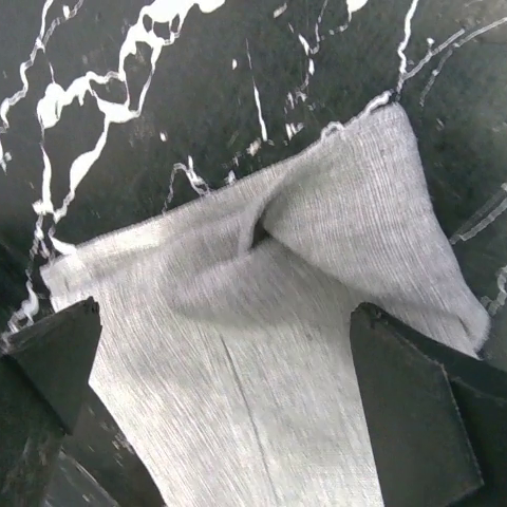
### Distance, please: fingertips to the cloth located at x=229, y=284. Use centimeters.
Measured from the fingertips, the cloth located at x=229, y=284 is 2.1 cm away.

